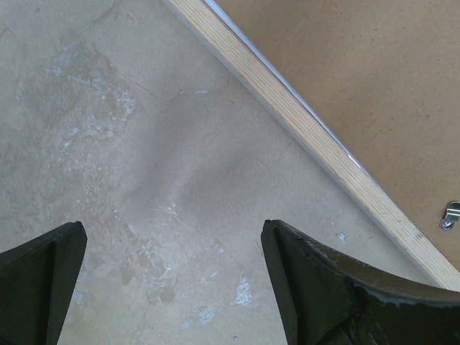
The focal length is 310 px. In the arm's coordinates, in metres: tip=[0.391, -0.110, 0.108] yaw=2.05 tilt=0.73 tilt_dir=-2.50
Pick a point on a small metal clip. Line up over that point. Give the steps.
Small metal clip: pixel (453, 208)
Where the gripper would land: (196, 194)
Gap right in the image ≈ 0.183 m
Gap up in the image ≈ -0.006 m
Image right, in the arm's axes = (cos(yaw), sin(yaw)) = (cos(2.05), sin(2.05)) = (-0.461, 0.887)
Image up, in the arm's axes = (-sin(yaw), cos(yaw)) = (-0.887, -0.461)
Move = gap right · image right + gap up · image up = 0.183 · (-0.461, 0.887) + (-0.006) · (-0.887, -0.461) = (-0.079, 0.165) m
Goal = tip + move = (0.391, -0.110) + (-0.079, 0.165) = (0.312, 0.055) m
Length of the move = √((-0.079)² + 0.165²) = 0.183 m
Lined up already (within 0.02 m)? 0.183 ≥ 0.02, so no
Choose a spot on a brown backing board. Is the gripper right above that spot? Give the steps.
Brown backing board: pixel (384, 61)
Where the gripper would land: (196, 194)
Gap right in the image ≈ 0.128 m
Gap up in the image ≈ 0.095 m
Image right, in the arm's axes = (cos(yaw), sin(yaw)) = (cos(2.05), sin(2.05)) = (-0.461, 0.887)
Image up, in the arm's axes = (-sin(yaw), cos(yaw)) = (-0.887, -0.461)
Move = gap right · image right + gap up · image up = 0.128 · (-0.461, 0.887) + 0.095 · (-0.887, -0.461) = (-0.143, 0.070) m
Goal = tip + move = (0.391, -0.110) + (-0.143, 0.070) = (0.248, -0.040) m
Length of the move = √((-0.143)² + 0.070²) = 0.159 m
Lined up (within 0.02 m)? 0.159 ≥ 0.02, so no
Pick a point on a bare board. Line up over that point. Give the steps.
Bare board: pixel (252, 66)
Where the gripper would land: (196, 194)
Gap right in the image ≈ 0.039 m
Gap up in the image ≈ 0.092 m
Image right, in the arm's axes = (cos(yaw), sin(yaw)) = (cos(2.05), sin(2.05)) = (-0.461, 0.887)
Image up, in the arm's axes = (-sin(yaw), cos(yaw)) = (-0.887, -0.461)
Move = gap right · image right + gap up · image up = 0.039 · (-0.461, 0.887) + 0.092 · (-0.887, -0.461) = (-0.100, -0.008) m
Goal = tip + move = (0.391, -0.110) + (-0.100, -0.008) = (0.291, -0.118) m
Length of the move = √((-0.100)² + (-0.008)²) = 0.100 m
Lined up already (within 0.02 m)? 0.100 ≥ 0.02, so no
